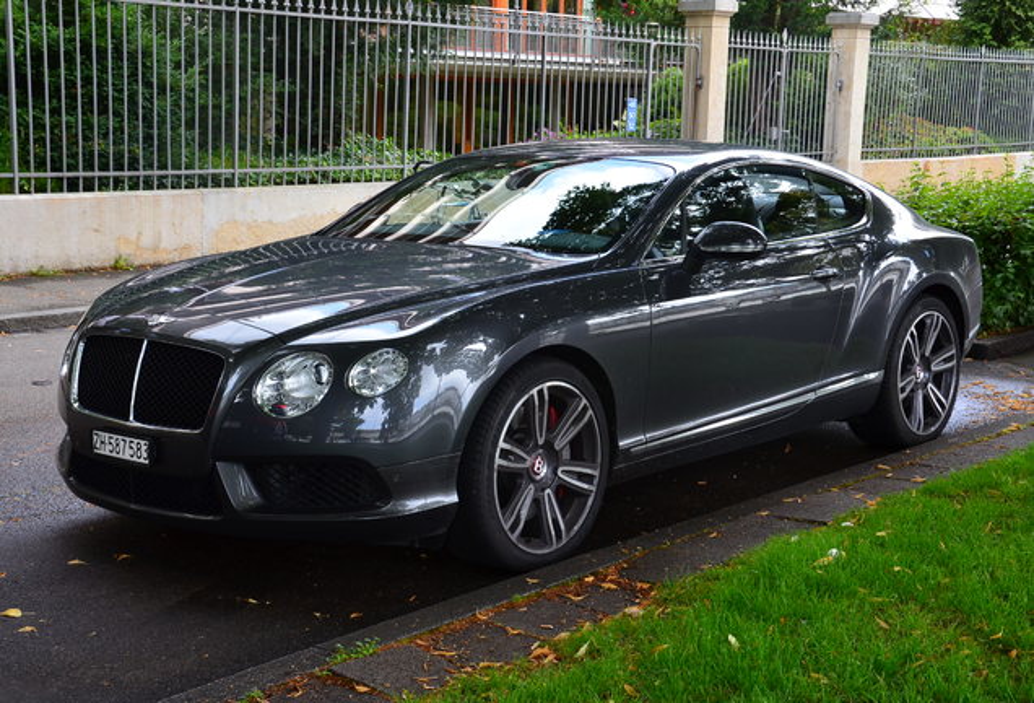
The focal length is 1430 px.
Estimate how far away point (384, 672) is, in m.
3.93
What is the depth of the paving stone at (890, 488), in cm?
608.6
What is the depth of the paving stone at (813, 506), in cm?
571.5
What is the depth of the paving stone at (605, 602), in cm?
458.6
